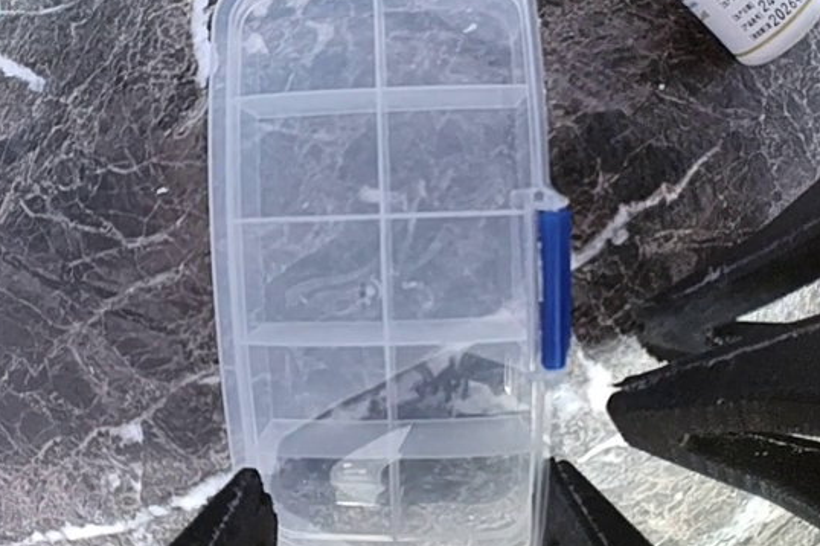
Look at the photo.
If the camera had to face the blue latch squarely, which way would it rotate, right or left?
right
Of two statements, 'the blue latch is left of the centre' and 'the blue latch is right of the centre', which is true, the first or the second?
the second
